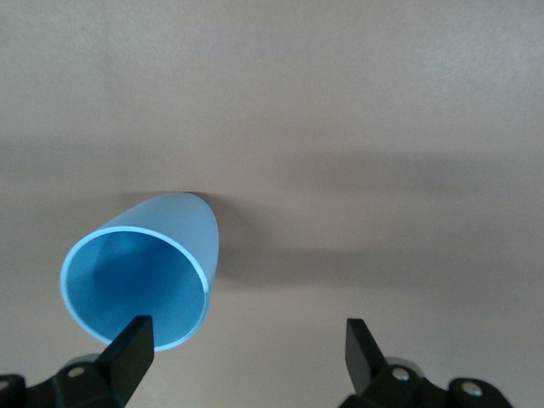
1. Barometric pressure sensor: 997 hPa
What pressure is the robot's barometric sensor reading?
The barometric pressure sensor reads 997 hPa.
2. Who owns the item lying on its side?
Can't tell from the photo.
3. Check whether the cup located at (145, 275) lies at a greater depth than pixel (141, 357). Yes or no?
Yes.
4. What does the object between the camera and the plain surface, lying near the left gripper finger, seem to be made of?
Probably plastic.
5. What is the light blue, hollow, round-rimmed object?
A cup.
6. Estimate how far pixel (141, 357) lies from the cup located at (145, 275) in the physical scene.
It's about 110 mm.
